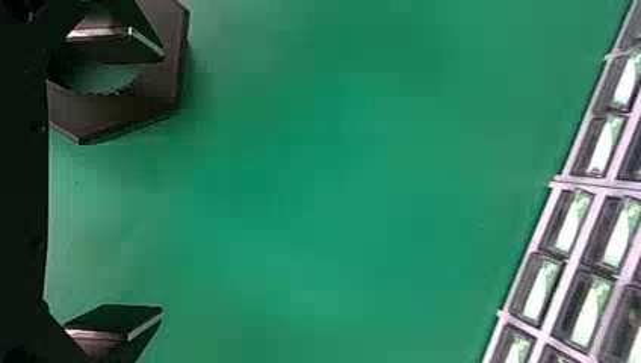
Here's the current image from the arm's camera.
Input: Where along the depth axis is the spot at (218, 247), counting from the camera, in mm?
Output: 287 mm
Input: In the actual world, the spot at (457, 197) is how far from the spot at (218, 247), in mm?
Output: 241 mm
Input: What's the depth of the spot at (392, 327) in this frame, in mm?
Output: 336 mm
